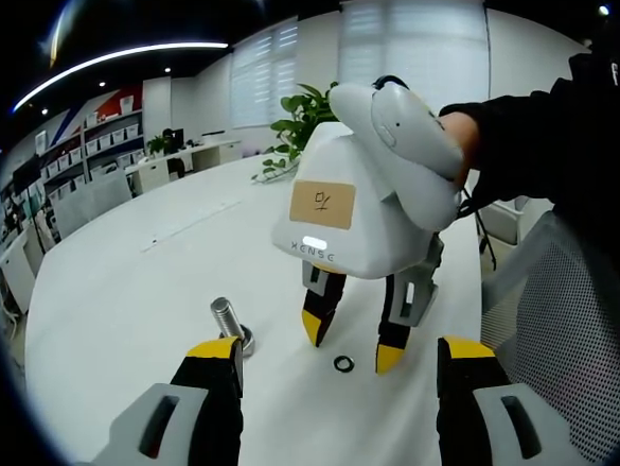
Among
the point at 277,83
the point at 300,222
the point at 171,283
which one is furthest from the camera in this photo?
the point at 277,83

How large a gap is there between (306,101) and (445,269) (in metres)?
0.74

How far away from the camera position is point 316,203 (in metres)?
0.08

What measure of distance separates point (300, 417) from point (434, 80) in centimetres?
281.3

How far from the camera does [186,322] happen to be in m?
0.23

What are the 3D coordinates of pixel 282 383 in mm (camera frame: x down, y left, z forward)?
(135, 29, 169)

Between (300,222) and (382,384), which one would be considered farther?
(382,384)

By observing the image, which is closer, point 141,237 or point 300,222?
point 300,222

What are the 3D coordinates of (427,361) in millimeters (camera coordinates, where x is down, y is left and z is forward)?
(127, -114, 174)

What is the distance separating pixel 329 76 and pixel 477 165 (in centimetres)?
313.6

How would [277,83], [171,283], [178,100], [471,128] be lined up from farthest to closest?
[178,100] > [277,83] > [171,283] > [471,128]

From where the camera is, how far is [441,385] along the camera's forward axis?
68 millimetres

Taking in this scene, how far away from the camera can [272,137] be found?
3490 mm

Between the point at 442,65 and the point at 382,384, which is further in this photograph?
the point at 442,65

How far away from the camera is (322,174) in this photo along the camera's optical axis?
0.08m

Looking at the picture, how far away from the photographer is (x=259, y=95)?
3332 mm

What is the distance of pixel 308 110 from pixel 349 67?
2.36 metres

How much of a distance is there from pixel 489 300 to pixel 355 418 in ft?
0.84

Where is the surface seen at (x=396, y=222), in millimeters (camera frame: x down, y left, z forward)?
(-4, -30, 74)

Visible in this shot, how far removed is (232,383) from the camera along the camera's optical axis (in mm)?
73

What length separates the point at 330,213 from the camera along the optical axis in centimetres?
7.7

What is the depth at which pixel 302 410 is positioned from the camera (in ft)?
0.48

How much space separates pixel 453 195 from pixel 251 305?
253mm
